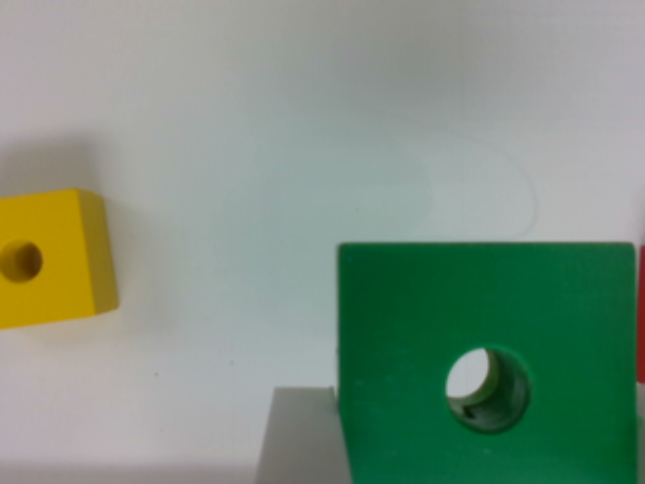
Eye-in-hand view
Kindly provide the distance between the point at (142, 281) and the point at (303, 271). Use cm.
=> About 6.7 cm apart.
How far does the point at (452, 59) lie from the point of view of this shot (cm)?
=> Its depth is about 26.3 cm.
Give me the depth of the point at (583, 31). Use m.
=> Somewhere near 0.264 m.
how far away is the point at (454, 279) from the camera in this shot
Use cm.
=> Its depth is about 10.5 cm.
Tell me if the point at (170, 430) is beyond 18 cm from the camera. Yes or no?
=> Yes.
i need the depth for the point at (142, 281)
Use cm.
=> Estimated at 25.9 cm.
